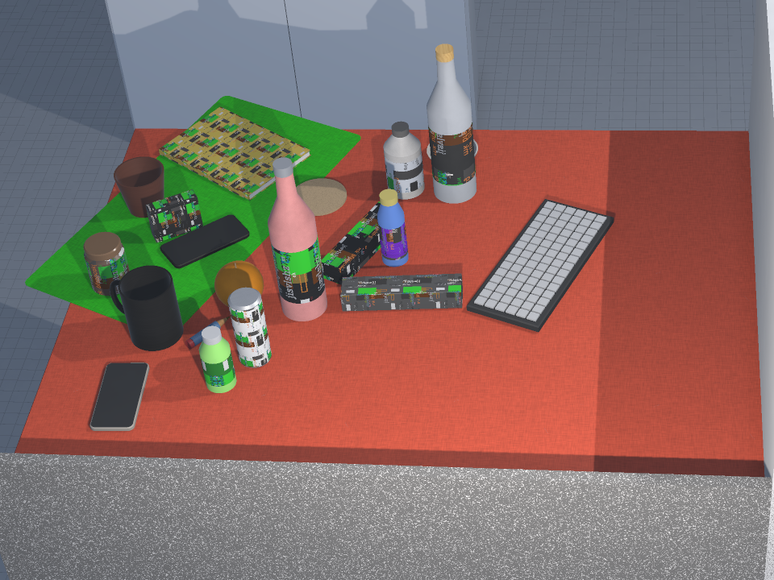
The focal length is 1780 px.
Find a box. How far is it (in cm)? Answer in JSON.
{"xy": [401, 292], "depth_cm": 291.3}
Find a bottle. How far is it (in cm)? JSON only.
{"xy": [451, 134], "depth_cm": 303.0}
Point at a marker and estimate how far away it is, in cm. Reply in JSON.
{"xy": [198, 337], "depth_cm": 290.9}
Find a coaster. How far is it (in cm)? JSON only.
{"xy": [322, 195], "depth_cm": 317.2}
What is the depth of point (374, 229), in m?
3.04
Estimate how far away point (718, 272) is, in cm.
293.7
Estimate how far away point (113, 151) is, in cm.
448.1
